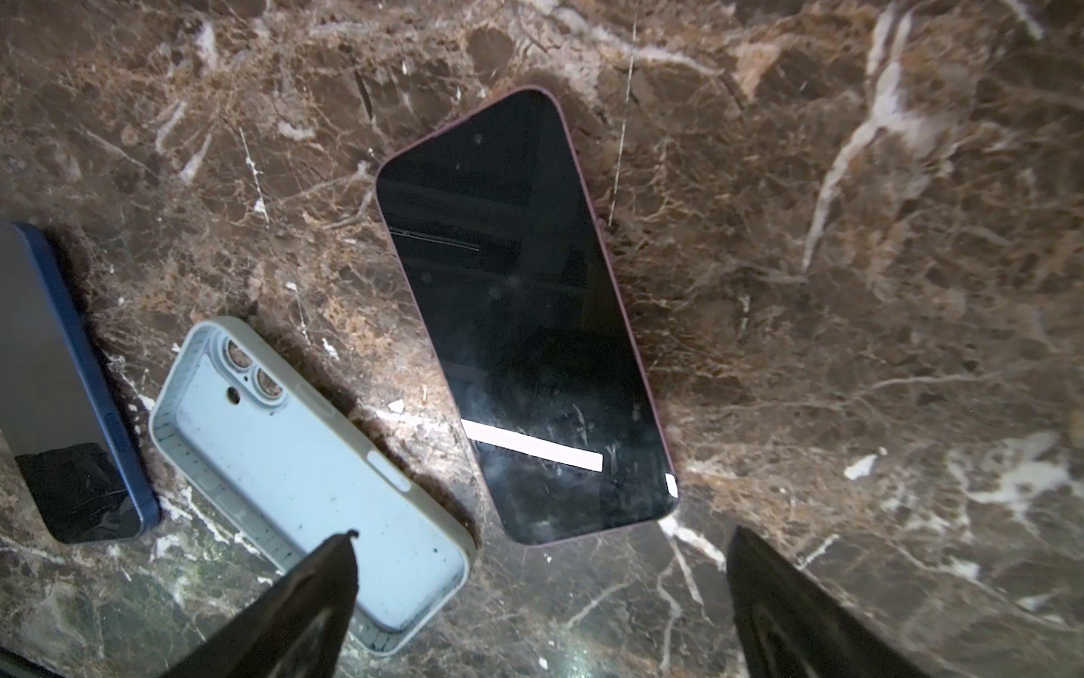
- the phone at pixel [483, 203] width, estimated: 2.7 inches
- sensor-to-case at pixel [265, 448] distance: 6.7 inches
- the phone at pixel [483, 203] camera depth: 5.1 inches
- length of the phone at pixel [483, 203]: 5.7 inches
